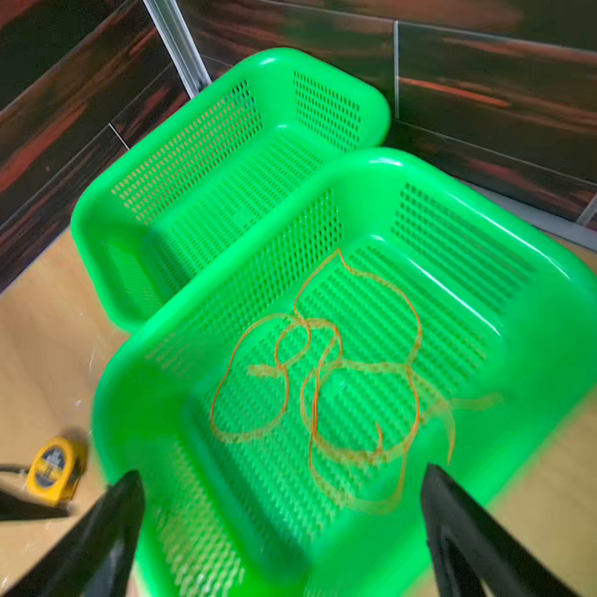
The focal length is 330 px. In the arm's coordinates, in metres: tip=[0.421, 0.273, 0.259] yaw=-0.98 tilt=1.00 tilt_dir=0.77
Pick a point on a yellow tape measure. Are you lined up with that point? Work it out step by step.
Yellow tape measure: at (52, 470)
Where the gripper would land if lowered vertically: (346, 494)
Error right in the picture: about -0.330 m
Error up in the picture: about 0.019 m
Picture right, in the arm's axes = (cos(yaw), sin(yaw)) = (cos(-0.98), sin(-0.98)) = (0.557, -0.830)
Picture up, in the arm's axes = (-sin(yaw), cos(yaw)) = (0.830, 0.557)
Move = error right * picture right + error up * picture up = -0.330 * (0.557, -0.830) + 0.019 * (0.830, 0.557) = (-0.168, 0.284) m
New position = tip + move = (0.421, 0.273) + (-0.168, 0.284) = (0.253, 0.557) m
Distance to move = sqrt((-0.168)^2 + 0.284^2) = 0.330 m
Lined up (within 0.02 m)? 0.330 >= 0.02, so no
